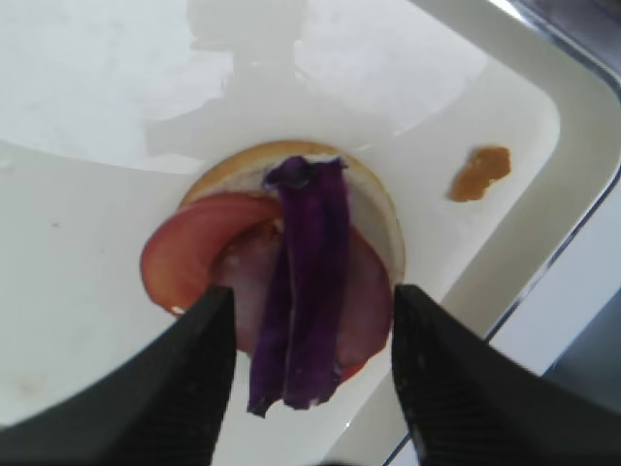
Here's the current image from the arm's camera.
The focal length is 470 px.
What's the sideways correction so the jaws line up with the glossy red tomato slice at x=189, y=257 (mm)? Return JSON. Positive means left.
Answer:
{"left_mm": 42}
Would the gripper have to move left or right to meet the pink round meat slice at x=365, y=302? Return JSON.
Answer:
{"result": "right"}
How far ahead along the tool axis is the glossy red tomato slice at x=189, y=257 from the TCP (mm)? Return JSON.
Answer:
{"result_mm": 43}
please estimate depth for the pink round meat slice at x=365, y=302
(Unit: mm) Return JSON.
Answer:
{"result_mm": 159}
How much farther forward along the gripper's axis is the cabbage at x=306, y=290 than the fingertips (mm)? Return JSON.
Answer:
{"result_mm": 21}
